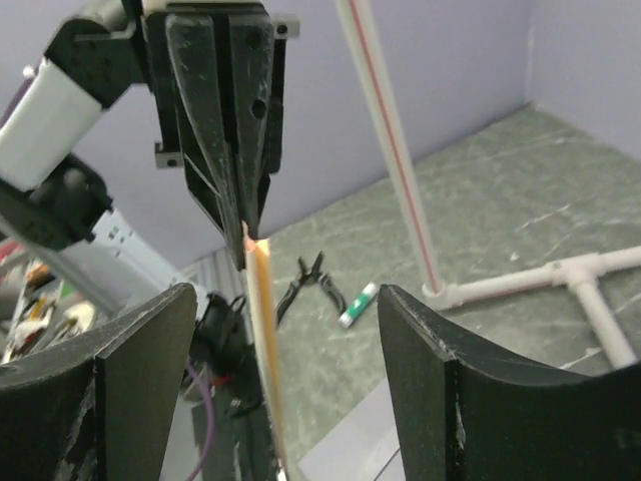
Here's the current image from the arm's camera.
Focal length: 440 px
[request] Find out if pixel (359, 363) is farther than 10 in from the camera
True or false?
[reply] true
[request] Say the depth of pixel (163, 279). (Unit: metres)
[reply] 0.568 m from the camera.
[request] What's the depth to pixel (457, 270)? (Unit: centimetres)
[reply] It's about 70.5 cm away.
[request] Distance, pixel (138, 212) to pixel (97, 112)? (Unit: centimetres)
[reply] roughly 52.5 cm
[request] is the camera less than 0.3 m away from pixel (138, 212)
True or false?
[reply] false
